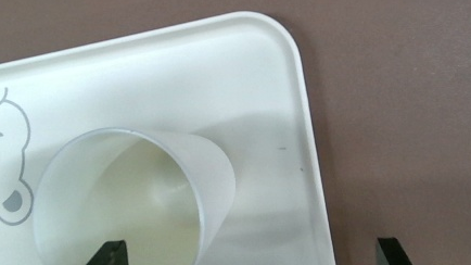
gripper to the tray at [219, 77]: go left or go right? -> Left.
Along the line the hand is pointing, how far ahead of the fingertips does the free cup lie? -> 9.0 centimetres.
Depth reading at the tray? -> 24.8 centimetres.
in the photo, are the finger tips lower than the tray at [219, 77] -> Yes.
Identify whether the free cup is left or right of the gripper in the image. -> Left.
